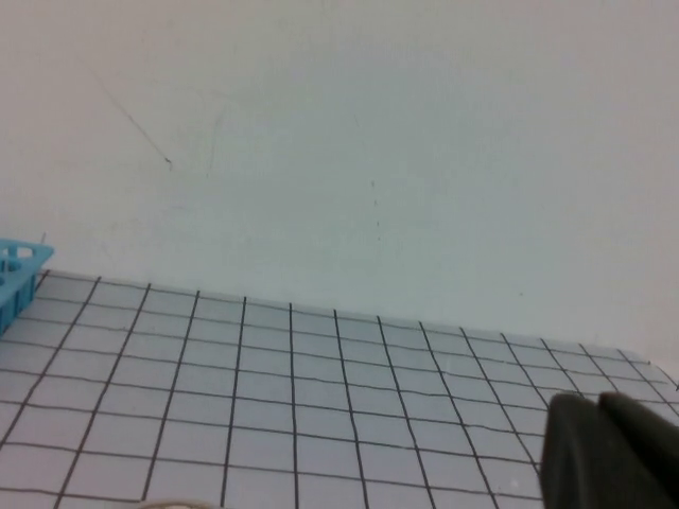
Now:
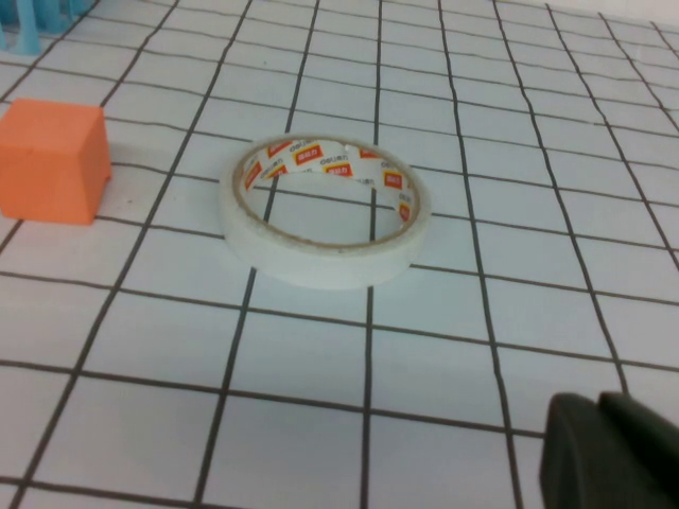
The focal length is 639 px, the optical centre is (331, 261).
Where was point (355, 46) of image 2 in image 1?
[216, 379]
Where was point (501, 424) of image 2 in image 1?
out of view
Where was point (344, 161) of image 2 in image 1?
out of view
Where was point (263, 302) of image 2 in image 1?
out of view
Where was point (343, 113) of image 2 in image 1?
[198, 459]
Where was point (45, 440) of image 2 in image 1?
out of view
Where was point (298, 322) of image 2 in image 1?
out of view
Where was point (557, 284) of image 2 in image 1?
out of view
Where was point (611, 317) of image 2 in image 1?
out of view
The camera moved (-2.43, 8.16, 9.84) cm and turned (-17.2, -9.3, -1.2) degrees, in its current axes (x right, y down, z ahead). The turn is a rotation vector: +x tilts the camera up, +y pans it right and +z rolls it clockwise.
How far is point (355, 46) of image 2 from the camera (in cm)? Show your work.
Match in image 1: (216, 379)
Lens distortion: small
Corrected for the turn = (216, 379) rotated by (17.2, 9.3, 1.2) degrees = (322, 183)
Shift in y = 183 − 46 = 137 px
Pixels from centre = 183 − 261 = -78 px
Depth = (focal length × move down − pixels from centre × move ahead) / shift = (639 × 8.16 − (-78) × 9.84) / 137 = (5214.24 − (-767.52)) / 137 = 5981.76 / 137 = 43.7 cm
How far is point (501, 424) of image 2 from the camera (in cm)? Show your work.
Match in image 1: out of view, so can't triangulate
Depth ≈ 22.1 cm
